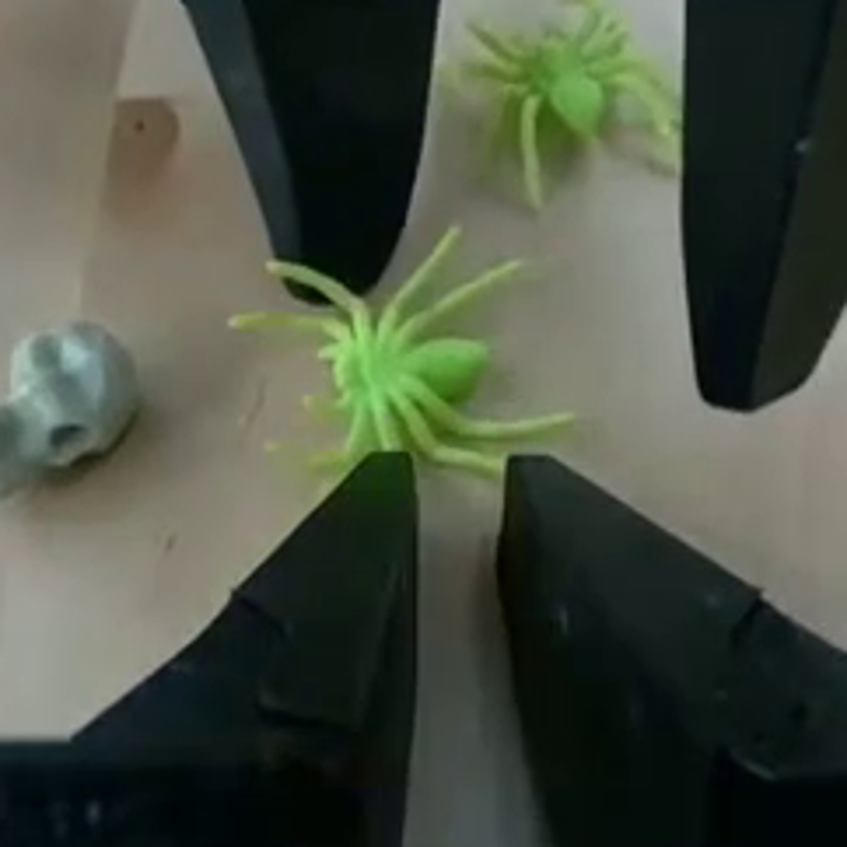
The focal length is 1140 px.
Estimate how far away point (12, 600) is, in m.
0.110
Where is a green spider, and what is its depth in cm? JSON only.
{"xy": [565, 68], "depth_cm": 14.5}
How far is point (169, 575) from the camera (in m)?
0.110
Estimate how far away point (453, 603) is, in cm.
10.7
